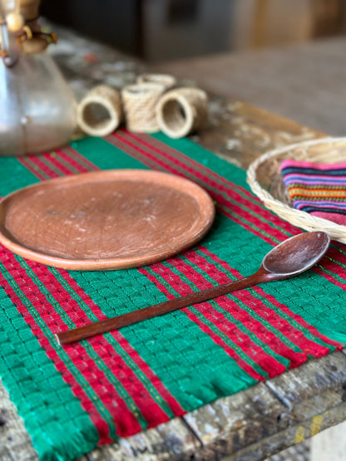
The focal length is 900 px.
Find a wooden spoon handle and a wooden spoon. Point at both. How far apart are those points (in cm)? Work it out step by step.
Wooden spoon handle: at (155, 311), depth ≈ 73.4 cm
Wooden spoon: at (268, 272), depth ≈ 78.3 cm
Gap in the image plane ≈ 10.2 cm
Depth gap = 78.3 − 73.4 = 4.9 cm
Total distance = √(gap in the image plane² + depth gap²) = √(10.2² + 4.9²) = 11.3 cm
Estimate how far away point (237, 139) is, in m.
1.174
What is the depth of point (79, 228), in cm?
86.3
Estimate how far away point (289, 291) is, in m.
0.768
